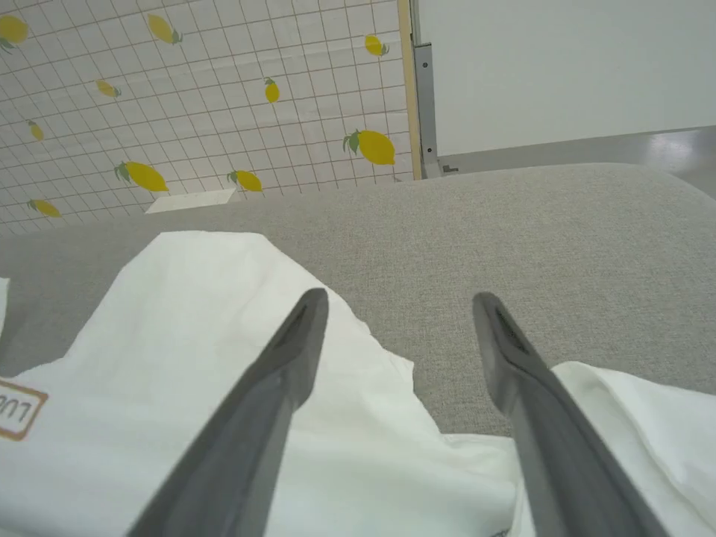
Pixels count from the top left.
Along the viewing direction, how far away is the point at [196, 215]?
Around 41.3 cm
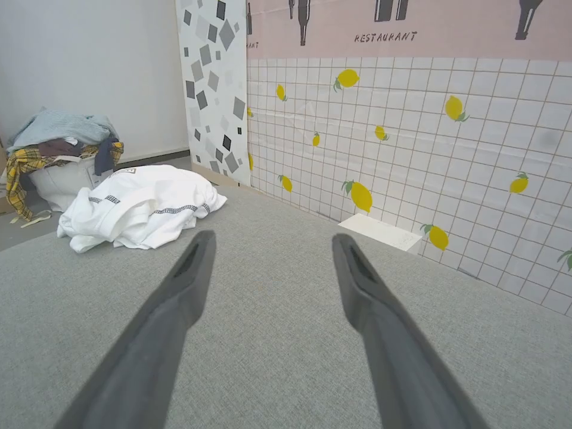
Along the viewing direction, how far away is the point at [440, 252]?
Around 88.3 cm
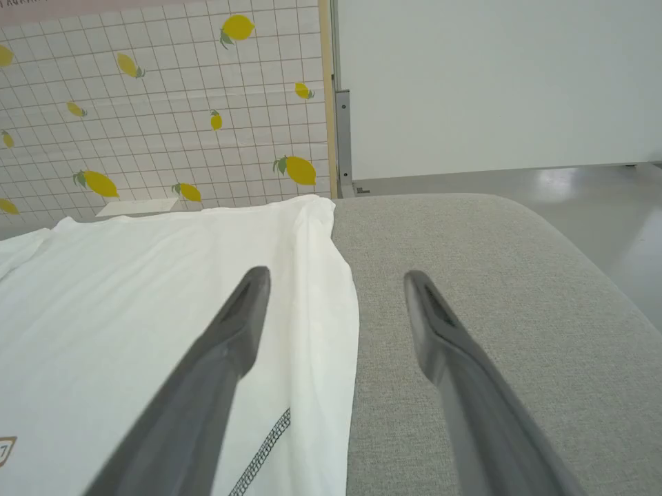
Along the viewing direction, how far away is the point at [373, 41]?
Around 92.8 cm
